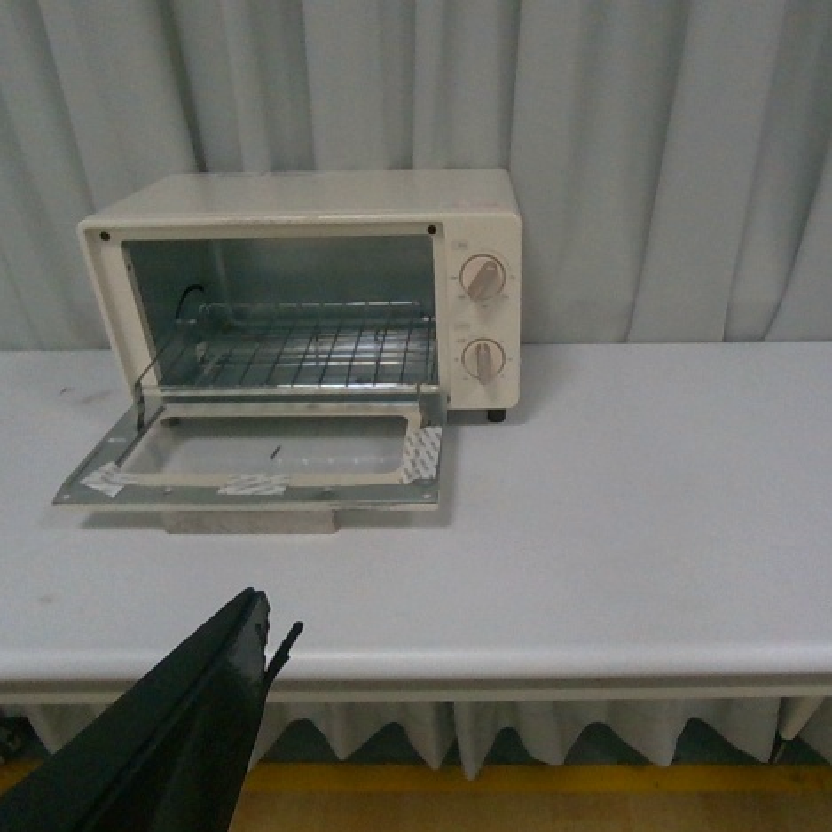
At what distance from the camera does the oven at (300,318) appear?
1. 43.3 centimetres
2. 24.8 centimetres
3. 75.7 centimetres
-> 3
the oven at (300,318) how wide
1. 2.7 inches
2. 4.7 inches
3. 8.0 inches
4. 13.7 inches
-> 4
